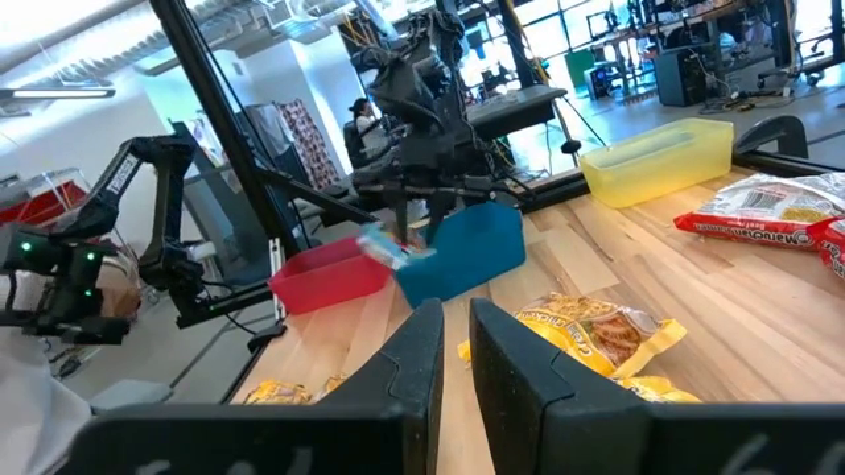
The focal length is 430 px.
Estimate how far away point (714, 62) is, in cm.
379.0
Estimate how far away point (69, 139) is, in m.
3.997
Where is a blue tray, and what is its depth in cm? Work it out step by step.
Position in the image: (479, 243)
Opposite edges: (398, 283), (521, 223)
Apparent span = √((521 - 398)² + (283 - 223)²) = 137 px
True span ≈ 17.7 cm
Distance from the camera = focal length · true span / apparent span = 430 · 17.7 / 137 = 55.6 cm
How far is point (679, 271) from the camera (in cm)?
42.9
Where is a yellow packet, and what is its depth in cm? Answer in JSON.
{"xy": [605, 334], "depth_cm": 31.8}
